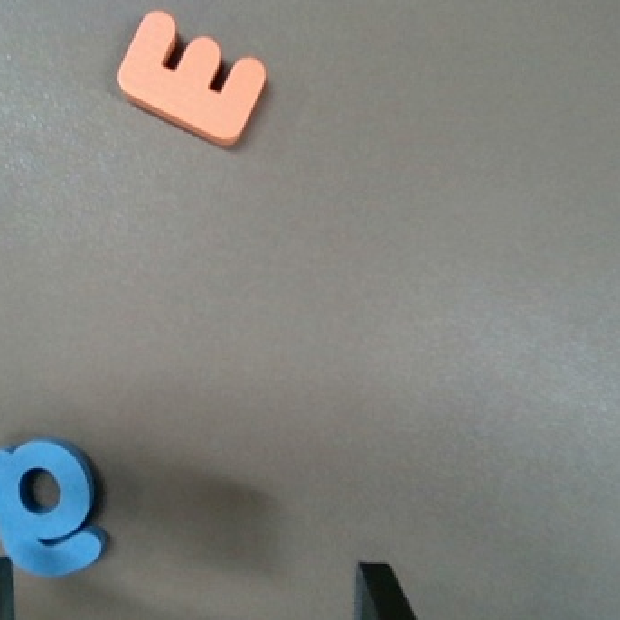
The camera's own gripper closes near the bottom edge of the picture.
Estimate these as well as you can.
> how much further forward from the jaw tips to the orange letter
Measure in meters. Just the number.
0.009
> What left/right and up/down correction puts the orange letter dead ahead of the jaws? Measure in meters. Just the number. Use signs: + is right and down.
0.002, -0.123
